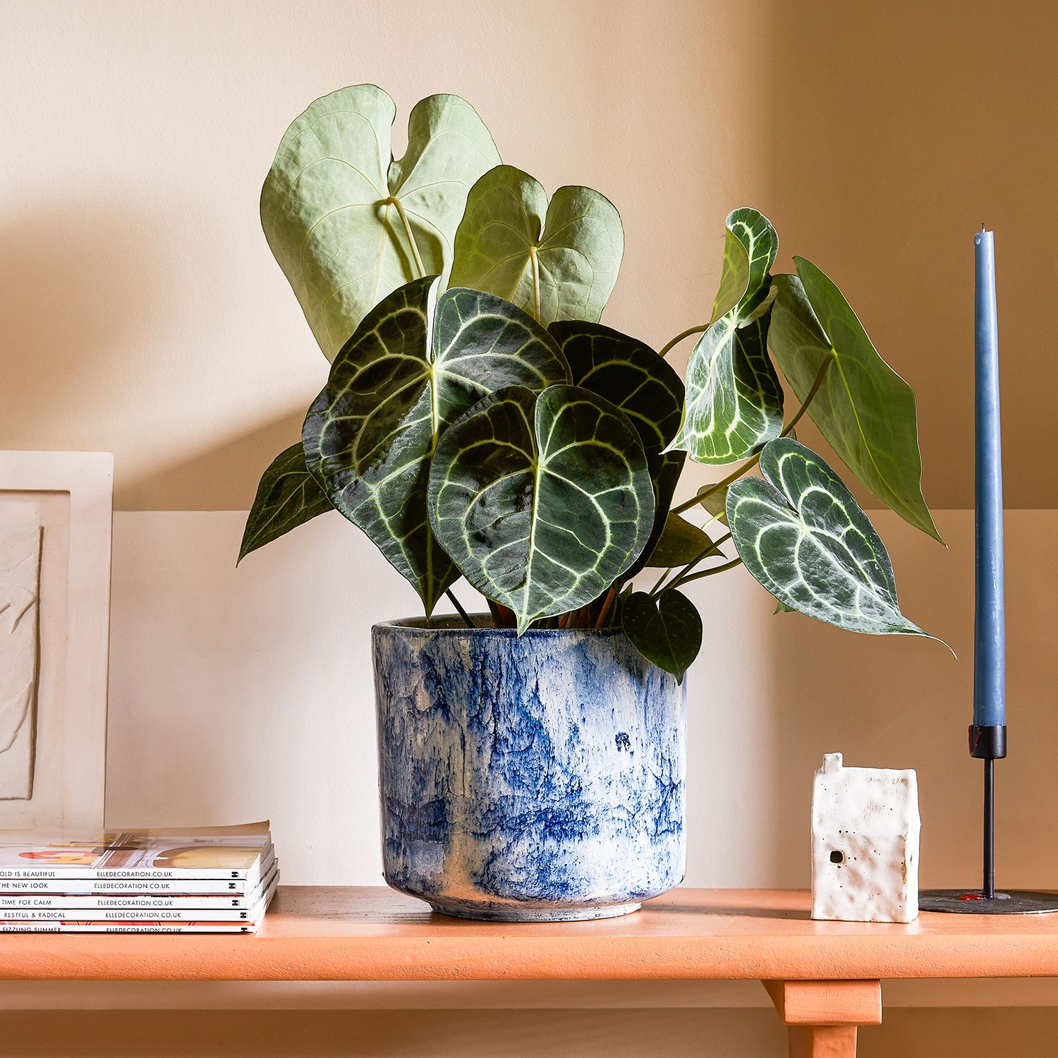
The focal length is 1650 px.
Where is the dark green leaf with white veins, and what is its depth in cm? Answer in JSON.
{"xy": [414, 410], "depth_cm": 89.2}
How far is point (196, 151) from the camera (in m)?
1.178
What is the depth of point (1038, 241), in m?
1.196
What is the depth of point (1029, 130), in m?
1.197
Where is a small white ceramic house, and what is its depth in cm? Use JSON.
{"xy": [865, 842], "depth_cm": 95.8}
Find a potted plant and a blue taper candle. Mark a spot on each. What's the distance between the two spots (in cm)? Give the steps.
Potted plant: pixel (556, 491), depth ≈ 87.3 cm
Blue taper candle: pixel (986, 499), depth ≈ 99.7 cm
Gap across the image ≈ 26.2 cm
Depth gap = 99.7 − 87.3 = 12.4 cm
Total distance = √(gap across the image² + depth gap²) = √(26.2² + 12.4²) = 29.0 cm
